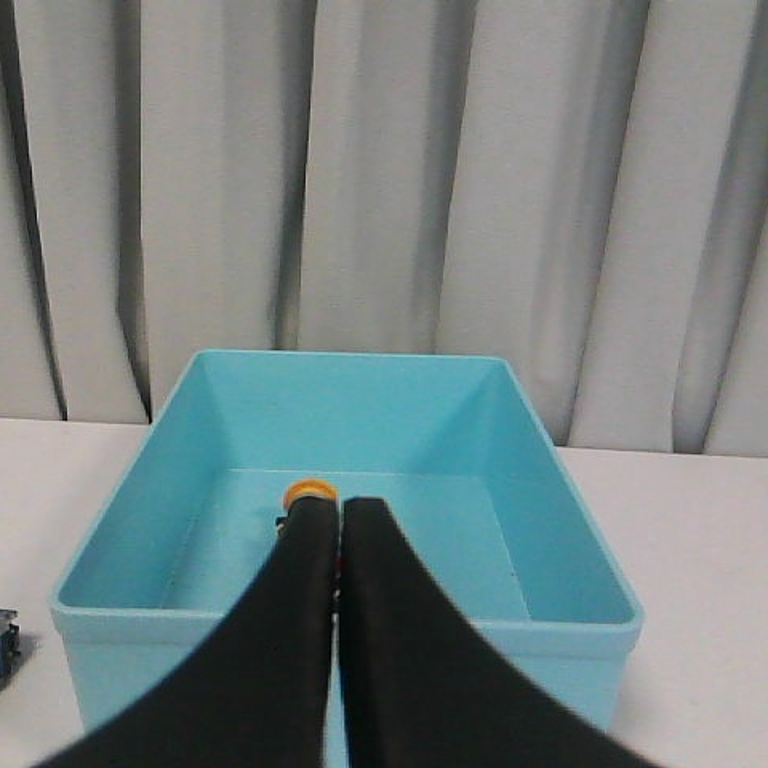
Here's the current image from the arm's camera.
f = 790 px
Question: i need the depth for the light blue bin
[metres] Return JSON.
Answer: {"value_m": 0.61}

